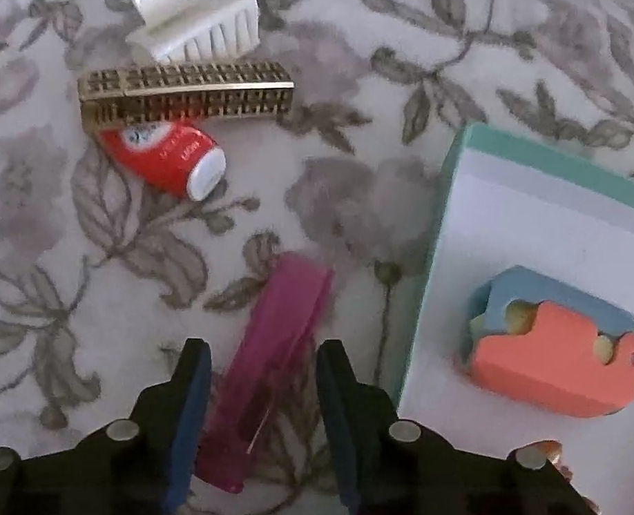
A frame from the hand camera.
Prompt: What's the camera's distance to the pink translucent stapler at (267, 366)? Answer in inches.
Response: 5.1 in

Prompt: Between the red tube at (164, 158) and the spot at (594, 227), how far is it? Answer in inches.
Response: 6.8 in

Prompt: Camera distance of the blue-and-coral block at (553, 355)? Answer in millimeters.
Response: 117 mm

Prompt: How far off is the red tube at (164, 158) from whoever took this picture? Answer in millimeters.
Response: 139 mm

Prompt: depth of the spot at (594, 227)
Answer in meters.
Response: 0.152 m

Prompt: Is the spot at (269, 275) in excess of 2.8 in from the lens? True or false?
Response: True

